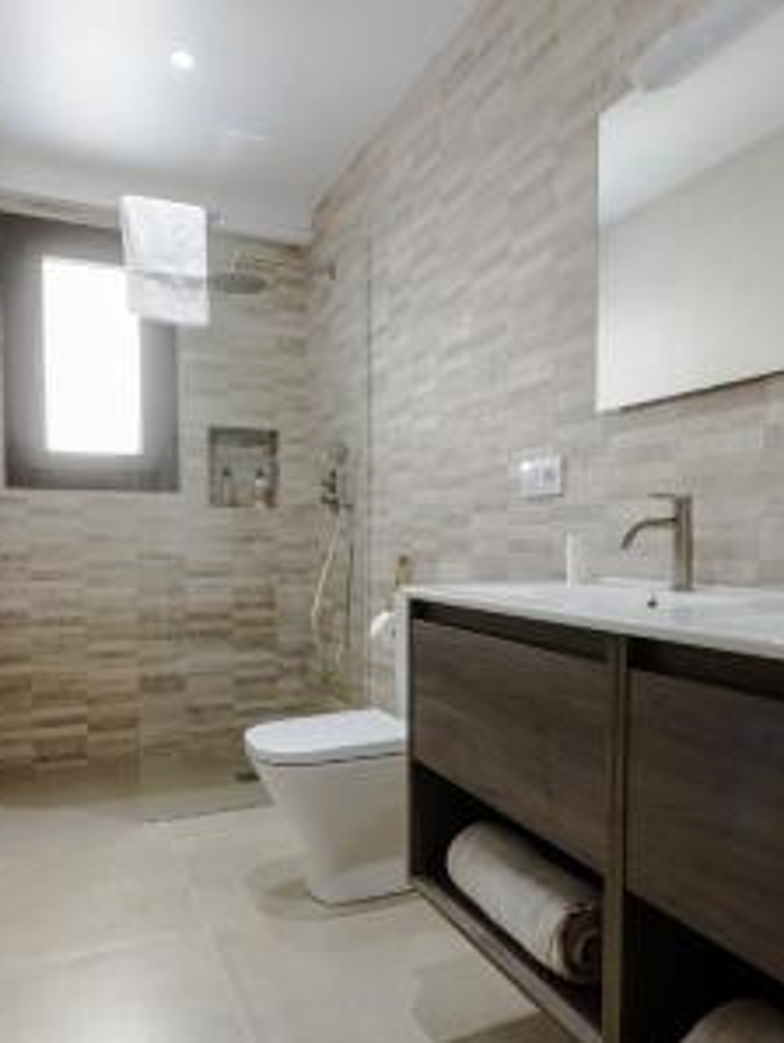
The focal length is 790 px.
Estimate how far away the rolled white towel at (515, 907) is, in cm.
134.7
